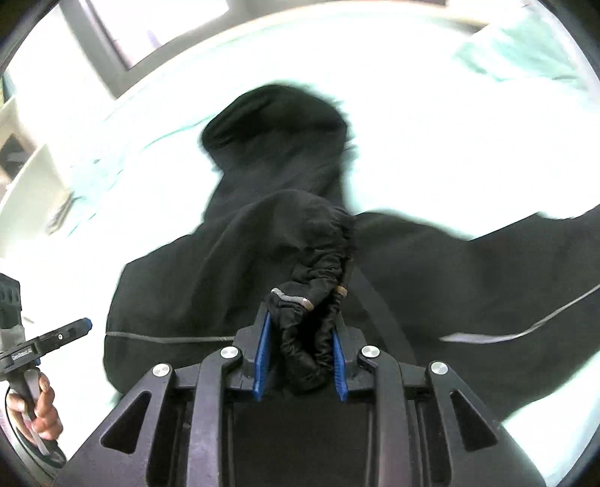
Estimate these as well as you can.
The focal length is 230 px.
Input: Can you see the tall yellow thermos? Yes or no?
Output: no
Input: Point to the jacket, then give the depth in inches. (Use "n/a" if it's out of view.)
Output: (187, 281), 8.7 inches
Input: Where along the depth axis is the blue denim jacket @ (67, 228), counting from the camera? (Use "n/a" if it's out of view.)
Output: n/a
